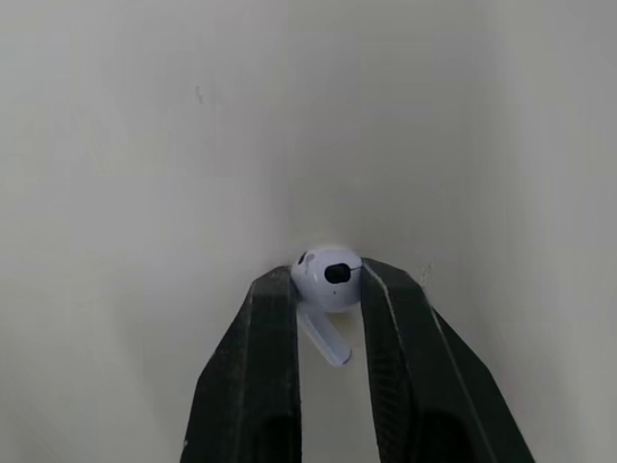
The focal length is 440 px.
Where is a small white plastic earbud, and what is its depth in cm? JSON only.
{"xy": [327, 274], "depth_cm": 9.2}
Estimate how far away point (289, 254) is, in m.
0.102
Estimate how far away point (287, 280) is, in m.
0.084
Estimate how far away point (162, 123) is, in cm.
9.5
